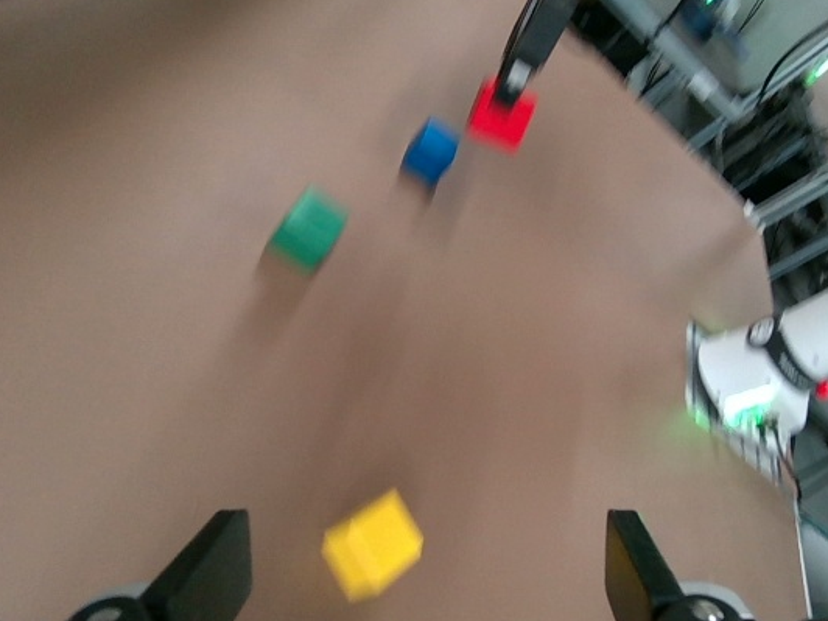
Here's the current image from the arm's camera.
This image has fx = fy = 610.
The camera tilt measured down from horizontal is 46 degrees.
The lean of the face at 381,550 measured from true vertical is 81 degrees.
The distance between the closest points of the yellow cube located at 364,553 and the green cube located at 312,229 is 22.4cm.
